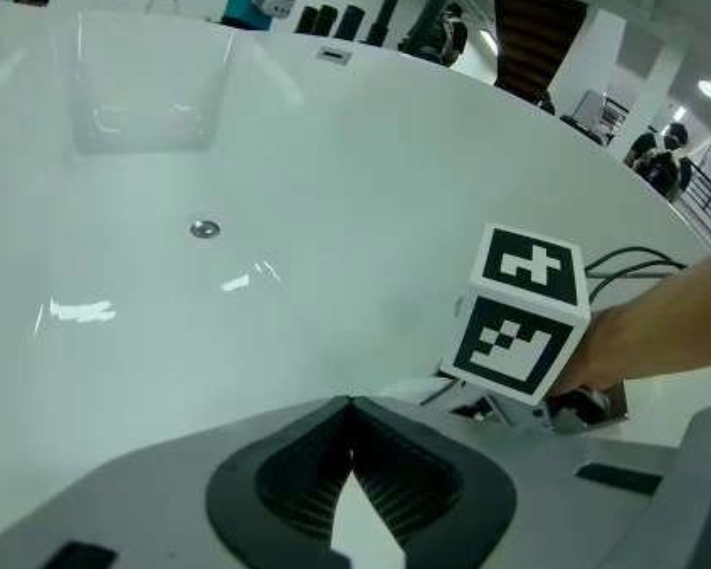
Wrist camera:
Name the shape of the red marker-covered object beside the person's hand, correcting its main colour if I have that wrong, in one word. White
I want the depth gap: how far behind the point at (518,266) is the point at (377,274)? Estimated 10.1 inches.
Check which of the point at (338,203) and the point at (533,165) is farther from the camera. The point at (338,203).
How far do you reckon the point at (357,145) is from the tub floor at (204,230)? Just about 15.2 inches.
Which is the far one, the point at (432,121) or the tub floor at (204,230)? Probably the tub floor at (204,230).
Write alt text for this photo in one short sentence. A gripper's view of a glossy white basin, with a hand and a marker-covered cube at the right and people in the background.
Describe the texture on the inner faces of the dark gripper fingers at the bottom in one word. Ridged
